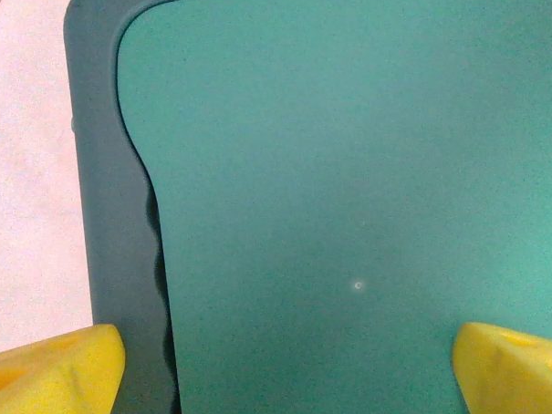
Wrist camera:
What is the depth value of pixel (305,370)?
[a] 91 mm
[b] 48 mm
a
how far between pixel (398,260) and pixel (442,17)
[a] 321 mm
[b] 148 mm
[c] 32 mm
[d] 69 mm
d
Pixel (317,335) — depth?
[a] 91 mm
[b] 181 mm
a
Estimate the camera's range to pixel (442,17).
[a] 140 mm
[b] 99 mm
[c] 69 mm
b
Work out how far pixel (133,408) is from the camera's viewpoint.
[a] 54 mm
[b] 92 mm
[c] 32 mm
b
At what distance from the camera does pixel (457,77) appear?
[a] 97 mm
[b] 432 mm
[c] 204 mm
a
